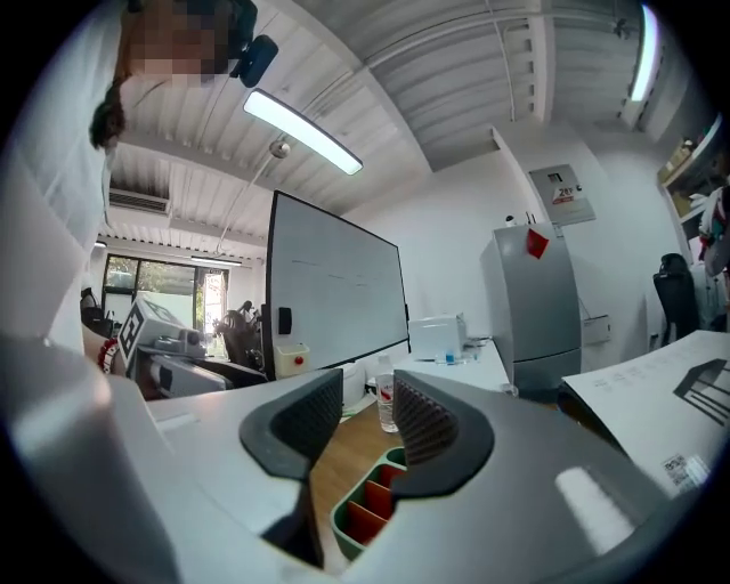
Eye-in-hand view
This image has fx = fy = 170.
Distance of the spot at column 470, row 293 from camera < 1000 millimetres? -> no
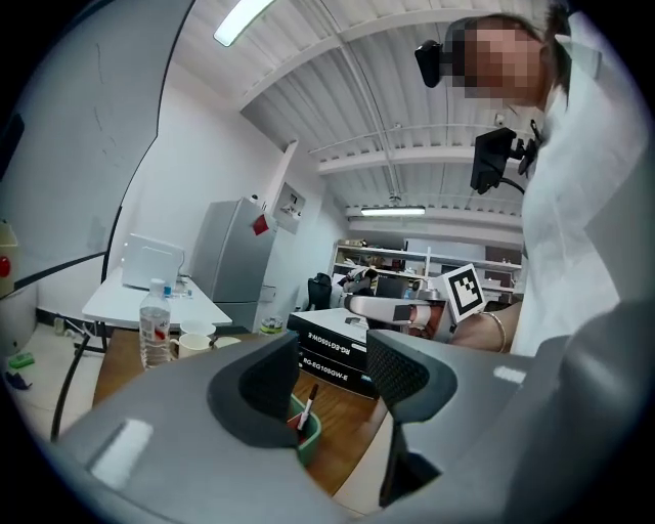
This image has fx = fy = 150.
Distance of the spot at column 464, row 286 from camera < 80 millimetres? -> no
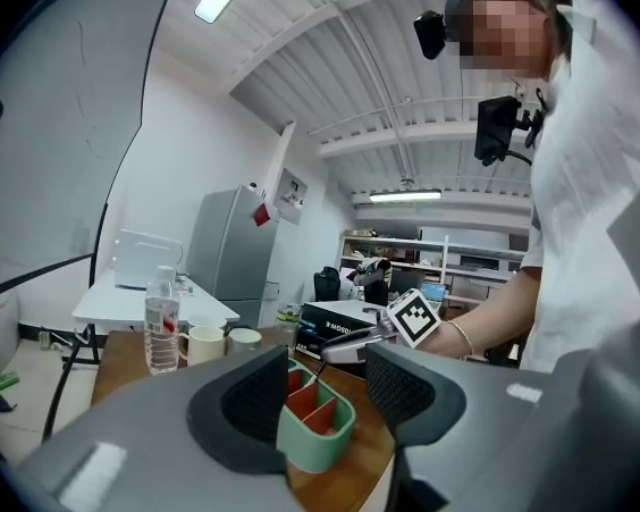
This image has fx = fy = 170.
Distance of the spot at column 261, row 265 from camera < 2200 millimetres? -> yes
